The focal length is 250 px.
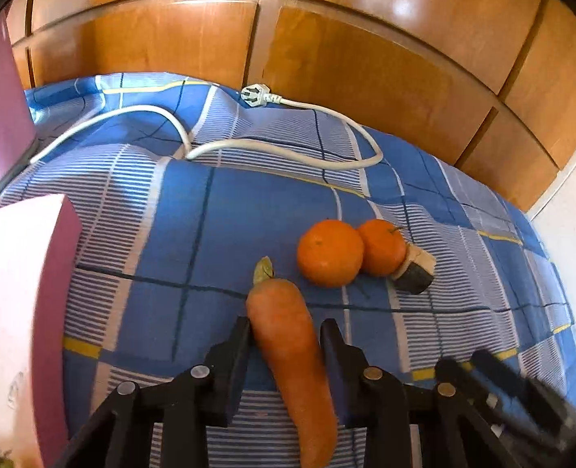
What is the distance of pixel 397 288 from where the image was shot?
6.42 inches

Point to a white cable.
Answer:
(271, 147)

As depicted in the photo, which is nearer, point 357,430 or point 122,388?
point 122,388

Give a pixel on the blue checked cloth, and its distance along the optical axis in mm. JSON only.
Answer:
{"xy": [206, 220], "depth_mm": 153}

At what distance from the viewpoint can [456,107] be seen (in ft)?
0.957

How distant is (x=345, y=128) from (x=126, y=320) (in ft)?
0.893

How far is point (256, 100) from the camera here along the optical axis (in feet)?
0.922

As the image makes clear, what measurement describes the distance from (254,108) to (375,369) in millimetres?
289

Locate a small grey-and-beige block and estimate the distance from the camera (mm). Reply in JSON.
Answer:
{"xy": [415, 269], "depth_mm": 148}

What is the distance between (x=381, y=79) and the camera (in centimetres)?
27.6

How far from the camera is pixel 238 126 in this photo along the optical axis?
235mm

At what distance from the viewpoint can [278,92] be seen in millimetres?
294

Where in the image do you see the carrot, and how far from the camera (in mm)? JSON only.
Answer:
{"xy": [291, 354], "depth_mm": 95}

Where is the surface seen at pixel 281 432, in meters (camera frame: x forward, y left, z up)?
(0.090, 0.003, -0.092)

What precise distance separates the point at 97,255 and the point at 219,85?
25.1 cm

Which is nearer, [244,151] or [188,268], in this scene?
[188,268]

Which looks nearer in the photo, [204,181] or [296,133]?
[204,181]

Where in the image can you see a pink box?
(15, 301)

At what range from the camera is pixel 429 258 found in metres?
0.154

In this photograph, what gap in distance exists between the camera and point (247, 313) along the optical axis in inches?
4.49

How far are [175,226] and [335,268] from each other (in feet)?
0.328

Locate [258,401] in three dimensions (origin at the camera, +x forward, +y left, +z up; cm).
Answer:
(9.8, 1.4, -7.8)
